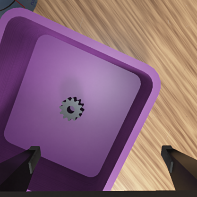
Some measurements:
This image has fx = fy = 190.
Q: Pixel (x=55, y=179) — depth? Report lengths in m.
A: It's roughly 0.202 meters from the lens.
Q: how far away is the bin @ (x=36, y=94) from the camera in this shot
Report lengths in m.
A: 0.226 meters.
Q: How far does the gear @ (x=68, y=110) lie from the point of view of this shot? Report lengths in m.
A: 0.214 meters or so.
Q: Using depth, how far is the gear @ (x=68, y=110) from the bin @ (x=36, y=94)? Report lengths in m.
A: 0.045 meters
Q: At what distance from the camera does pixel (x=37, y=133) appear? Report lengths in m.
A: It's 0.231 meters away.
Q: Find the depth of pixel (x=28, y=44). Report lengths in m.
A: The camera is 0.204 meters from pixel (x=28, y=44).
